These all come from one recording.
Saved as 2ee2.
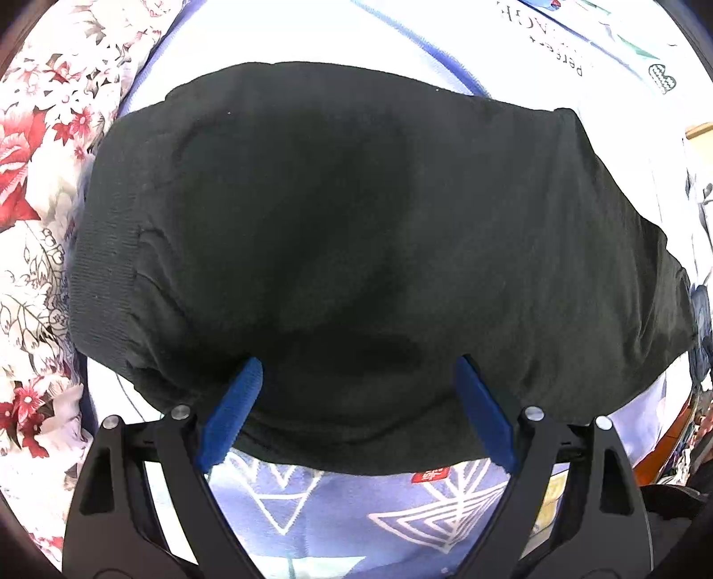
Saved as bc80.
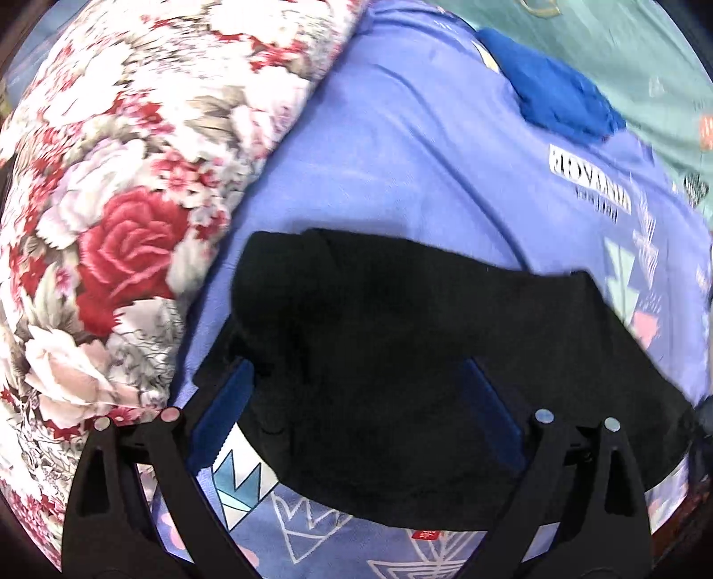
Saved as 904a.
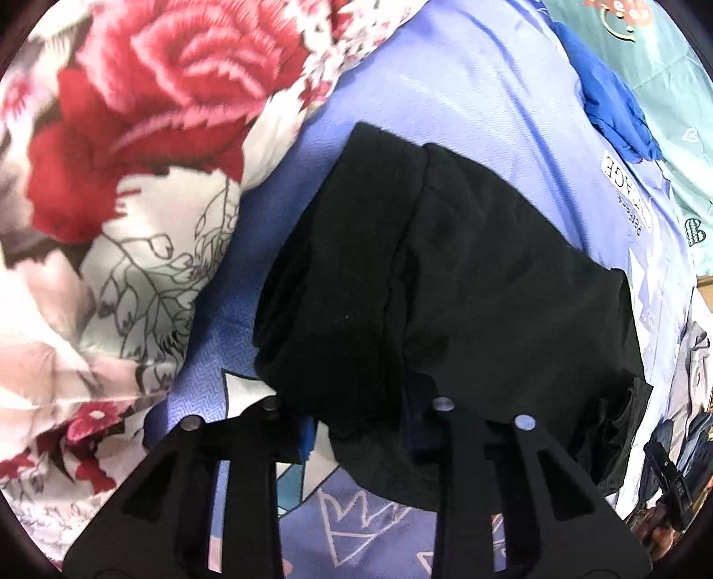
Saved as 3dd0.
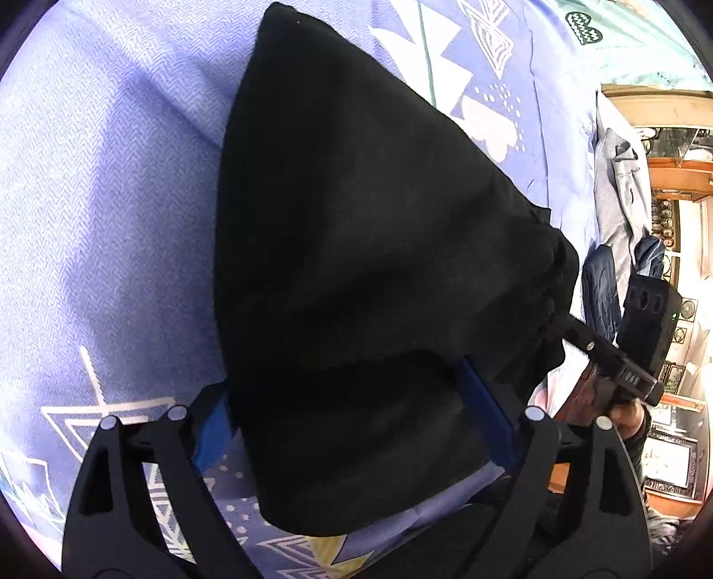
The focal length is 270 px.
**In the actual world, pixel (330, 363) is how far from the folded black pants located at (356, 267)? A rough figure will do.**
~38 millimeters

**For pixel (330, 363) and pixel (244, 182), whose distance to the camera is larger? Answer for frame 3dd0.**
Pixel (330, 363)

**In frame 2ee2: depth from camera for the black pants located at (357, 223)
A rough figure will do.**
~111 millimeters

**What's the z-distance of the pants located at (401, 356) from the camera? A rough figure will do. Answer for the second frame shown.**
~177 millimeters

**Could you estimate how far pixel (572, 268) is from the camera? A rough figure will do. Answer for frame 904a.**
~163 millimeters

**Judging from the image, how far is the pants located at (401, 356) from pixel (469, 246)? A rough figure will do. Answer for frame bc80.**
~118 millimeters

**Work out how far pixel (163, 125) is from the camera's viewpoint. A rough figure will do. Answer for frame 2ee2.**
~97 millimeters

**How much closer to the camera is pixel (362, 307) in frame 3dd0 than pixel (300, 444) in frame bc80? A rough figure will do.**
58 millimeters

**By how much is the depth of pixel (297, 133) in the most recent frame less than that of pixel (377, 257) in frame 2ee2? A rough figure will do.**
29 millimeters

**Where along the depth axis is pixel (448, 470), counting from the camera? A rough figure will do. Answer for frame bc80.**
~159 millimeters

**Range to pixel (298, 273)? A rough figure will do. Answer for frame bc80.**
~172 millimeters

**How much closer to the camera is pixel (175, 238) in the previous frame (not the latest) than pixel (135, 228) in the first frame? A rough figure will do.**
38 millimeters

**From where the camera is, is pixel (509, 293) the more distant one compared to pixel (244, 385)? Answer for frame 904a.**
Yes

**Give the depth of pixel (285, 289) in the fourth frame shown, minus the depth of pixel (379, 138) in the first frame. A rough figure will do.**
-20 millimeters

